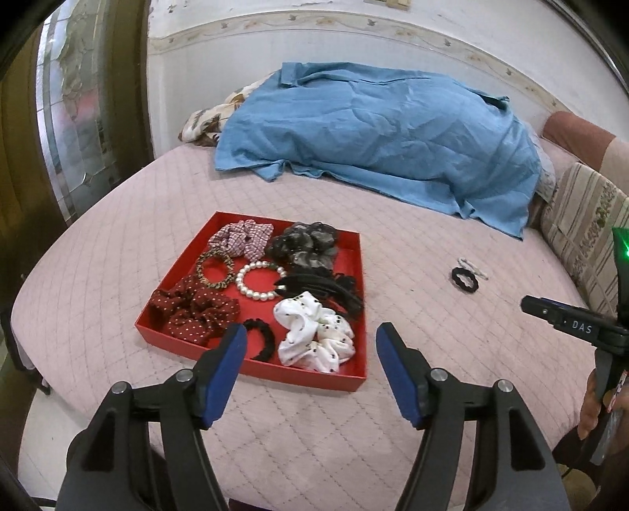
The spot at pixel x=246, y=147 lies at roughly 58.6 centimetres from the camera.
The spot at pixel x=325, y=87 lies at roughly 62.9 centimetres from the camera.
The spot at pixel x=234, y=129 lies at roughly 59.0 centimetres from the camera.
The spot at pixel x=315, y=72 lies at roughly 66.6 centimetres from the camera.
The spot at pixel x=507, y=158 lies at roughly 47.5 centimetres from the camera.
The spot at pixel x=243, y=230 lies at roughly 34.3 centimetres from the camera.
